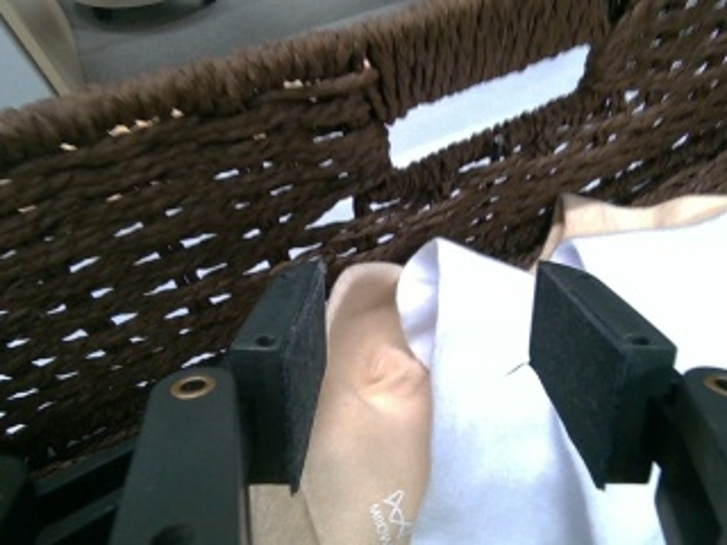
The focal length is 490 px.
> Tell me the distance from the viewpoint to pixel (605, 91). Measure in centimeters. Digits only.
16.8
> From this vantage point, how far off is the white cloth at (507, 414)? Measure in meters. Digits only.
0.136
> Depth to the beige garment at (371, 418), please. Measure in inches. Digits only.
5.8
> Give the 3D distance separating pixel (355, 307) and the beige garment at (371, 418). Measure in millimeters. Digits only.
35
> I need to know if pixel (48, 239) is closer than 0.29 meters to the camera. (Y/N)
Y
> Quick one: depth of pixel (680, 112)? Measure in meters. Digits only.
0.194
